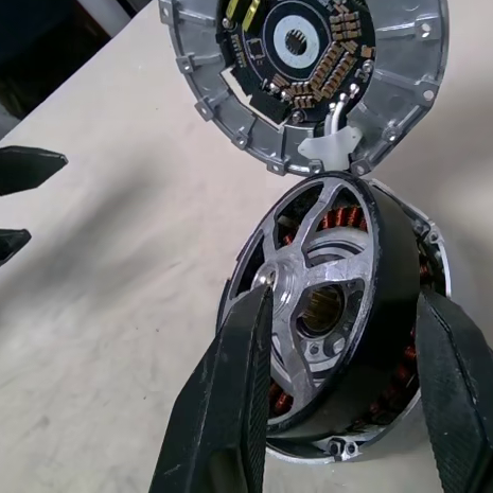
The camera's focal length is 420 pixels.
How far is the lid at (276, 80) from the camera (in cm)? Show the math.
Physical size: about 8.6 cm
Opposite edges: (187, 80), (440, 80)
Apparent size = 440 - 187 = 253 px
Depth = focal length * physical size / apparent size = 420 * 8.6 / 253 = 14.3 cm
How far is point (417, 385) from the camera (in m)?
0.10
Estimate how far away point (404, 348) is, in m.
0.10
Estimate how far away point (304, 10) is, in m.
0.13
